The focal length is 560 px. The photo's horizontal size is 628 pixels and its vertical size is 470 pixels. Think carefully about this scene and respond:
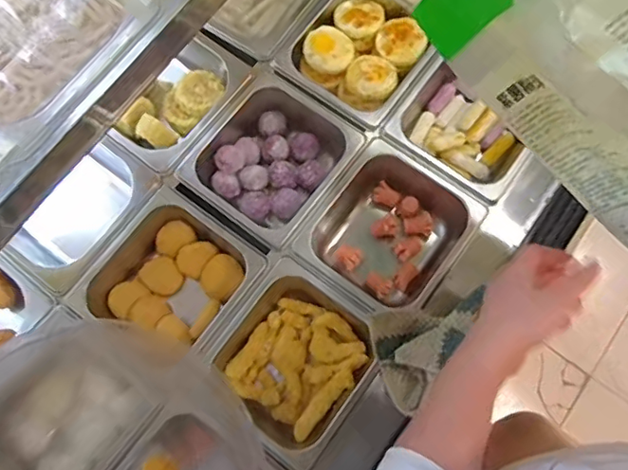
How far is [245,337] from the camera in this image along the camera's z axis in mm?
630

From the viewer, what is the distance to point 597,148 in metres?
0.417

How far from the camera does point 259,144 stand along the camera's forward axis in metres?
0.700

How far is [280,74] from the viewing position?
67.3 centimetres

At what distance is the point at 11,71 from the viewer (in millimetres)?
446

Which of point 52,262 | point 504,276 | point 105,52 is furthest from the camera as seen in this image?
point 52,262

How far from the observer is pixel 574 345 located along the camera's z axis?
4.284 feet

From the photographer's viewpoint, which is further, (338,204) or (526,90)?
(338,204)

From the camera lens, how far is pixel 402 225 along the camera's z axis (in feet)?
2.214

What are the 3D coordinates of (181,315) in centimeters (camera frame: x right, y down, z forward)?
(-15.5, 9.4, 65.2)

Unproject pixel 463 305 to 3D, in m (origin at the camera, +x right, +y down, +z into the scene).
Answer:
(0.150, 0.071, 0.559)

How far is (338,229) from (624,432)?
3.286 feet

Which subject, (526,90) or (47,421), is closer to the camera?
(526,90)

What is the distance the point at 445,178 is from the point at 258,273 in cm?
23.5

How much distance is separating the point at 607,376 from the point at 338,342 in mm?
965

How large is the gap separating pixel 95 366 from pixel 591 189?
0.511 metres

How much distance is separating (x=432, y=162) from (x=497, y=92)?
19.1 cm

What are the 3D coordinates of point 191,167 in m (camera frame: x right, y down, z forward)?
(-0.141, -0.078, 0.639)

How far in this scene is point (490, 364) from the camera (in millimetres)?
445

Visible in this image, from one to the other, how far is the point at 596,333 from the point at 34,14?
1.284m

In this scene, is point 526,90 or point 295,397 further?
point 295,397

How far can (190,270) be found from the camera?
2.141 feet

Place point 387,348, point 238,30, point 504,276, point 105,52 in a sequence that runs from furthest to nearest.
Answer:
point 238,30 > point 387,348 > point 504,276 > point 105,52
